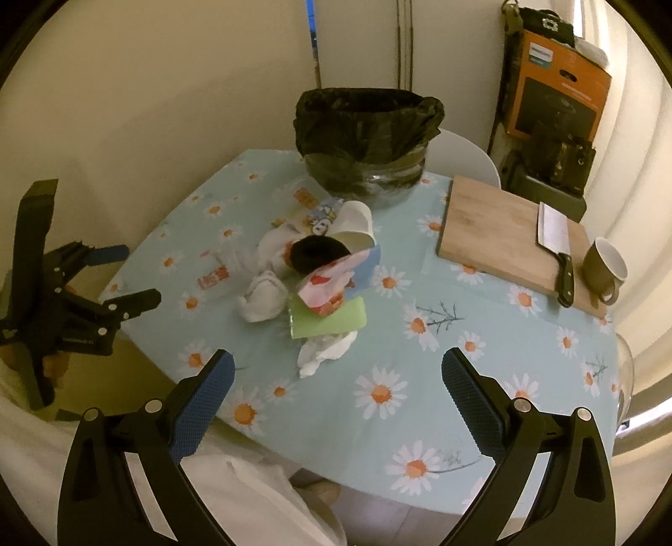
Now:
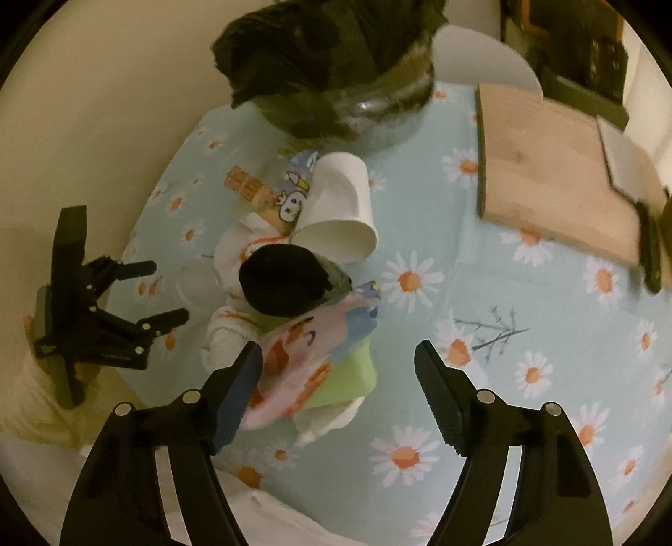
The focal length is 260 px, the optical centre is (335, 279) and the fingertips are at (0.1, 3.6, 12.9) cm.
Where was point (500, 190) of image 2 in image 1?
[451, 239]
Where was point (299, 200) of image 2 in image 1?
[326, 224]
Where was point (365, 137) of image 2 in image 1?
[373, 197]
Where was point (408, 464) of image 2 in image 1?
[383, 399]
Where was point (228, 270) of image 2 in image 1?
[272, 253]
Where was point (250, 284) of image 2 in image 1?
[297, 254]
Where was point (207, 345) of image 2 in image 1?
[250, 292]
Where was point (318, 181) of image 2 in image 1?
[342, 214]
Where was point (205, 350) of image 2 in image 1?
[243, 297]
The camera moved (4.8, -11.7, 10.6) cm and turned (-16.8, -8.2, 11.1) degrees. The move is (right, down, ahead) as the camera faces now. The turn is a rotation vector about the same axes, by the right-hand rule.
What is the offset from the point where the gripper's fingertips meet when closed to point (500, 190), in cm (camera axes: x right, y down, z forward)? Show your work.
Same point in image 1: (451, 239)
Lens distortion: too large to triangulate
Estimated depth ≈ 20.1 cm
Right of the camera ≈ 15.8 cm
Down from the camera ≈ -8.5 cm
From the fingertips = (right, down, depth) - fingertips = (15.8, -8.5, 20.1) - (0.1, 3.6, 12.9) = (15.7, -12.1, 7.2) cm
Would closing now pinch that exact spot? no
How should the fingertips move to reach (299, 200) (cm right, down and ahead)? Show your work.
Same point in image 1: (326, 224)
Lens distortion: small
With the camera's turn undone = (326, 224) rotated by (16.8, 8.2, -11.1) degrees = (345, 136)
Parallax in y = 136 - 200 = -64 px
Pixels from centre = 136 - 279 = -143 px
Depth = (focal length · move down - pixels from centre · move ahead) / parallax = (260 · (-11.7) - (-143) · 10.6) / (-64) = (-3042 - (-1515.8)) / (-64) = -1526.2 / (-64) = 23.8 cm
Right of the camera ≈ -3.5 cm
Down from the camera ≈ -7.5 cm
From the fingertips = (right, down, depth) - fingertips = (-3.5, -7.5, 23.8) - (0.1, 3.6, 12.9) = (-3.6, -11.1, 10.9) cm
Would closing now pinch that exact spot? no
